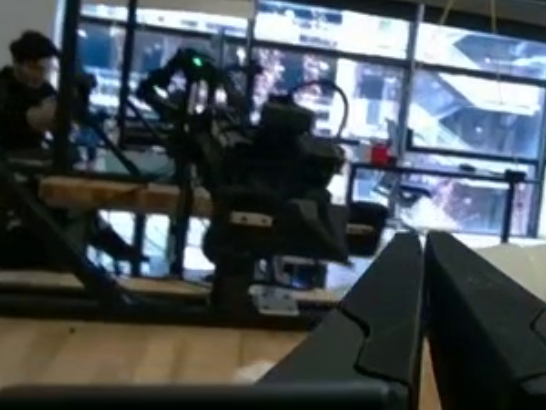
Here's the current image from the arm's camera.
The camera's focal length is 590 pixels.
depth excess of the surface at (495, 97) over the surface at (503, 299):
4.33 m
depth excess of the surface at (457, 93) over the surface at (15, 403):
4.37 m
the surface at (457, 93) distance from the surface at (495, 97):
0.31 m
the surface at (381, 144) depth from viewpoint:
4.37 m
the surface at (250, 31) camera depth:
4.34 m
